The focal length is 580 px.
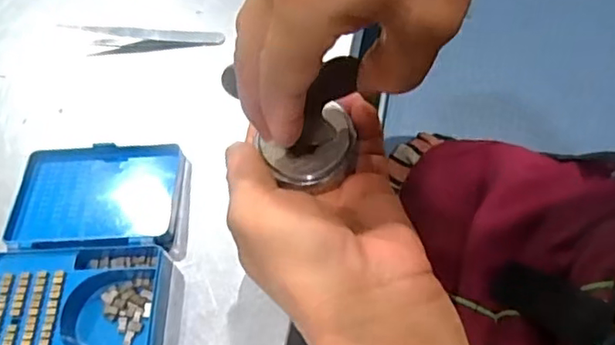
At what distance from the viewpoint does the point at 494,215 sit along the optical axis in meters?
0.51

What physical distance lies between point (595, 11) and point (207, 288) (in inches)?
49.30

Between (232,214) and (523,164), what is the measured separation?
1.304 feet

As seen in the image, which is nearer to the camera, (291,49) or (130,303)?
(291,49)

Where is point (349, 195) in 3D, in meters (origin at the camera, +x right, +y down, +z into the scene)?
(0.020, 0.011, 0.272)

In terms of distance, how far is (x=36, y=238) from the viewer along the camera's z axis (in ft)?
1.20

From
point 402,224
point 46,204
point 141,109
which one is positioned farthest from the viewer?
point 141,109

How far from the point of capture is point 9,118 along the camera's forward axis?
0.44m

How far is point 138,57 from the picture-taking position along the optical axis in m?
0.46

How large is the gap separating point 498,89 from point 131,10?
1017 millimetres

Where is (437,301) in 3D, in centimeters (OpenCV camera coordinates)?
(5.1, 5.0, 22.4)

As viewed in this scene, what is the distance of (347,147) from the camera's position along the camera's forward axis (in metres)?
0.28

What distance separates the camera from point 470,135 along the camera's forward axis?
133.2 cm

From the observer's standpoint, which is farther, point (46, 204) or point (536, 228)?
point (536, 228)

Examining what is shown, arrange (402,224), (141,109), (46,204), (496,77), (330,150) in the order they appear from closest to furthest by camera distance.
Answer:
(402,224)
(330,150)
(46,204)
(141,109)
(496,77)

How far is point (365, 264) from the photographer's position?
220 millimetres

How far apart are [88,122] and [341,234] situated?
0.28m

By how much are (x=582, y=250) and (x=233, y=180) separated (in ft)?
0.85

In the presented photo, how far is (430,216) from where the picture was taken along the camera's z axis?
0.59 meters

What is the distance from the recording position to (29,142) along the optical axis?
42.6cm

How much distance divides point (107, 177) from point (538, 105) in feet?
3.69

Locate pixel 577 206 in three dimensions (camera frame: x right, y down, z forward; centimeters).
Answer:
(21.6, 2.7, 45.5)

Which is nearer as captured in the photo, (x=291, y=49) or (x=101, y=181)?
(x=291, y=49)
